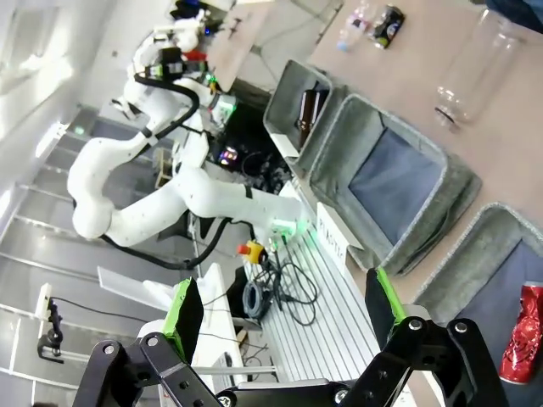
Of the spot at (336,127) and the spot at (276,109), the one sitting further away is the spot at (276,109).
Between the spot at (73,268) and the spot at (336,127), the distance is 139.4 inches.
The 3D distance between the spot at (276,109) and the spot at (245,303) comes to 27.7 inches.
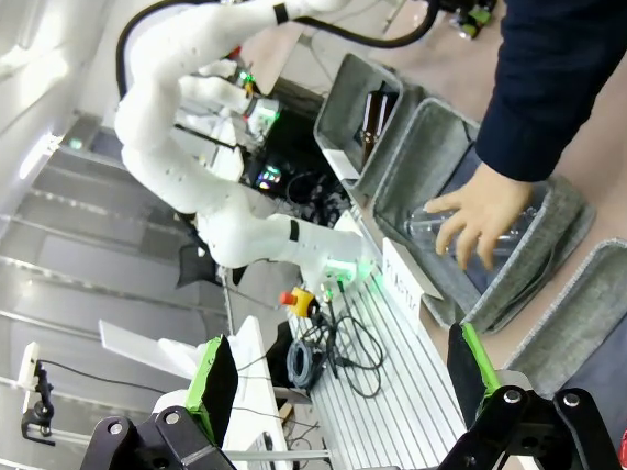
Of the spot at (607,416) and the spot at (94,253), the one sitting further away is the spot at (94,253).
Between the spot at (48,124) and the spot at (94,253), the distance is 70.2 inches.
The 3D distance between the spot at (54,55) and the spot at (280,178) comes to 120.9 inches.
